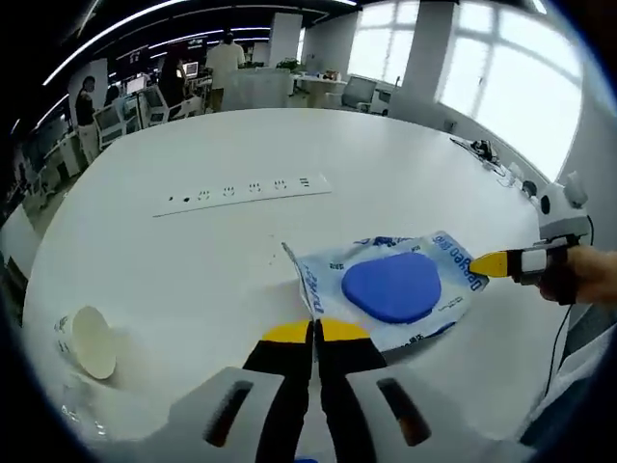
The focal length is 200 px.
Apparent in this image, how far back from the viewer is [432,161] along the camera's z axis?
531 mm

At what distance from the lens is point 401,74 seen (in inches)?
85.67

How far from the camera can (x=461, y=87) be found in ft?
4.70

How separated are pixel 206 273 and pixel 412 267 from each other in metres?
0.21

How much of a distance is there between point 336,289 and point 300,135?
0.45m

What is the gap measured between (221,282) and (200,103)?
280.9 centimetres

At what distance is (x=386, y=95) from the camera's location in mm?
2163

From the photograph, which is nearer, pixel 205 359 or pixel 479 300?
pixel 205 359

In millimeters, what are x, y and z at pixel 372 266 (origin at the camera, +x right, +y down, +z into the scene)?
(51, 34, 176)

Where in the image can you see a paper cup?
[86, 340]

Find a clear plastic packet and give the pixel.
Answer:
[389,287]

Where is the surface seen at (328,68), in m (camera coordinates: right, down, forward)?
(0.316, -3.934, 3.870)

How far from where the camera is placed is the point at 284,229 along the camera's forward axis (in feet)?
0.84

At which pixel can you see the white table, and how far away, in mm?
(193,260), 201 mm

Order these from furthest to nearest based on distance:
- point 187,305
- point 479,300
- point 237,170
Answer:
point 237,170, point 479,300, point 187,305

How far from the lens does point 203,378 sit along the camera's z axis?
0.12 meters

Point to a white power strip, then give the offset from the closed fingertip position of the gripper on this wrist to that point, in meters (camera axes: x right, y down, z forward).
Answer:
(246, 191), offset (-0.104, -0.109, 0.175)

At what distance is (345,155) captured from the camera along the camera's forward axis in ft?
1.42

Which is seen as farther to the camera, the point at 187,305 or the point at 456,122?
the point at 456,122

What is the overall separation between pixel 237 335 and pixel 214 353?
29 mm

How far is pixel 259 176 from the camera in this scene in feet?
1.10
